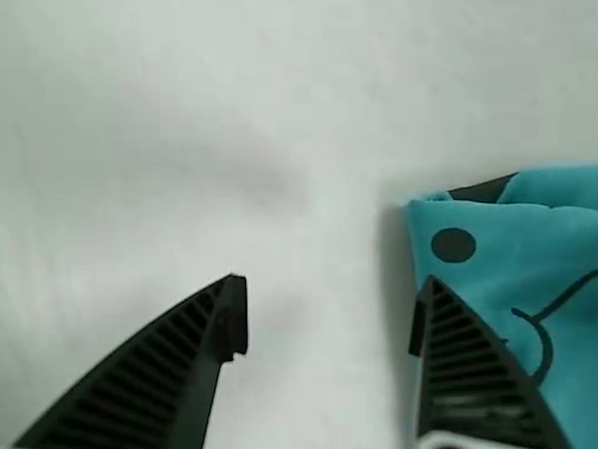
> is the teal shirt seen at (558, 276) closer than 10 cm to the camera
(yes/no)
No.
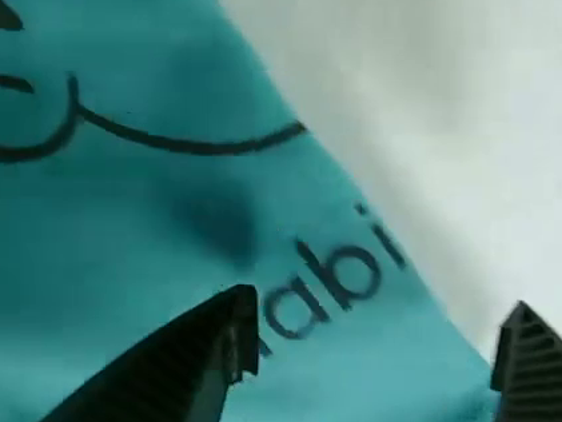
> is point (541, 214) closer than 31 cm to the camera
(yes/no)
Yes.
